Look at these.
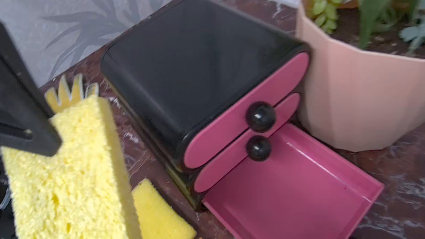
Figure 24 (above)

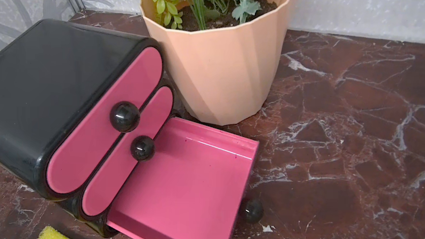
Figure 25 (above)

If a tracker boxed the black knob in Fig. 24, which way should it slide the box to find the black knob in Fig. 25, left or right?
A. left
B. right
A. left
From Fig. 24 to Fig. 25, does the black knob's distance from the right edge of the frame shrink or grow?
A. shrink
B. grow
B. grow
